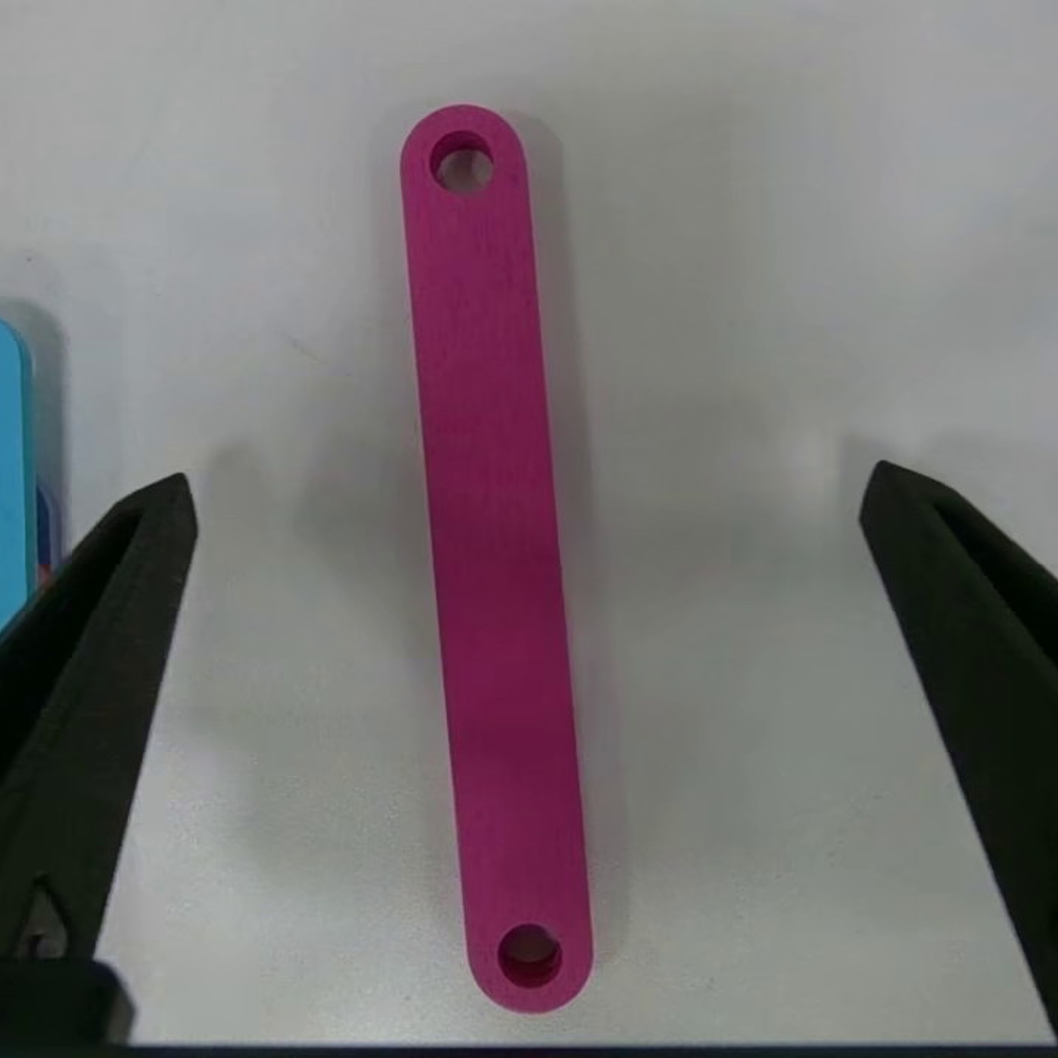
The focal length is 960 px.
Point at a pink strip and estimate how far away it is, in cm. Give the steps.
Location: (495, 559)
Edge pixels: (433, 564), (560, 553)
Size in the image = sqrt((560 - 433)**2 + (564 - 553)**2) = 127 px
Physical size ~ 1.8 cm
Depth = focal length * physical size / size in the image = 960 * 1.8 / 127 = 13.6 cm
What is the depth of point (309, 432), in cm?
14.3
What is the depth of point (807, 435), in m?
0.138
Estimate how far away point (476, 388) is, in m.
0.136
